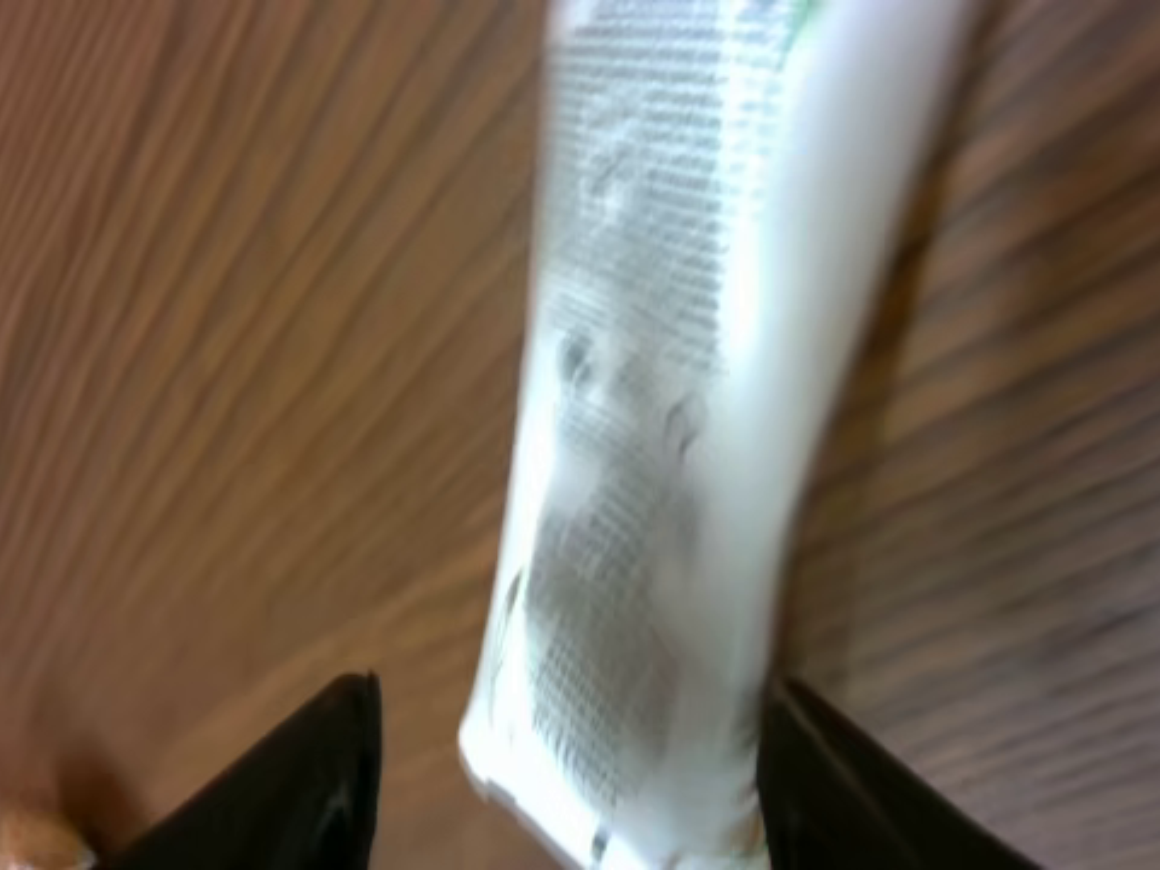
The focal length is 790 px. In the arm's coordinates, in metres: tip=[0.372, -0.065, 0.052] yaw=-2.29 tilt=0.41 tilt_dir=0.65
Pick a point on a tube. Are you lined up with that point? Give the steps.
Tube: pixel (745, 109)
Spot straight below the gripper: (680, 541)
Error right in the picture ≈ 0.005 m
Error up in the picture ≈ 0.071 m
Picture right, in the arm's axes = (cos(yaw), sin(yaw)) = (cos(-2.29), sin(-2.29)) = (-0.659, -0.752)
Picture up, in the arm's axes = (-sin(yaw), cos(yaw)) = (0.752, -0.659)
Move = error right · picture right + error up · picture up = 0.005 · (-0.659, -0.752) + 0.071 · (0.752, -0.659) = (0.050, -0.051) m
New position = tip + move = (0.372, -0.065) + (0.050, -0.051) = (0.422, -0.116) m
Length of the move = √(0.050² + (-0.051)²) = 0.071 m
Lined up (within 0.02 m)? 0.071 ≥ 0.02, so no
